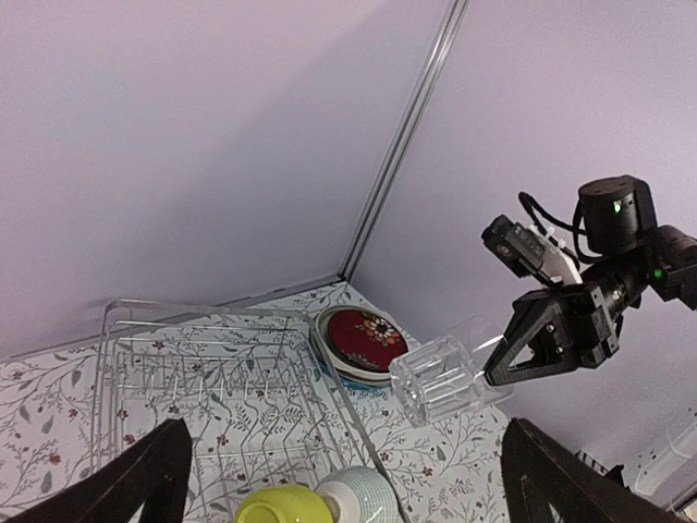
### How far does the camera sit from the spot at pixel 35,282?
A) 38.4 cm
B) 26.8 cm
A) 38.4 cm

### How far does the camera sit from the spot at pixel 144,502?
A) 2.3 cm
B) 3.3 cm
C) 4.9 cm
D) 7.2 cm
D) 7.2 cm

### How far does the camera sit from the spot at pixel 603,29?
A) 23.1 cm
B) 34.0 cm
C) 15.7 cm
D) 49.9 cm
D) 49.9 cm

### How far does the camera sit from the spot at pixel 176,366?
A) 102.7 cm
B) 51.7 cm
B) 51.7 cm

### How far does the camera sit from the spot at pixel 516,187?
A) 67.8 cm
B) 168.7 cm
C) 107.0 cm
A) 67.8 cm

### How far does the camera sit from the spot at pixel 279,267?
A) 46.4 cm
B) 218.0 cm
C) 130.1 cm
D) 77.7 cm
D) 77.7 cm

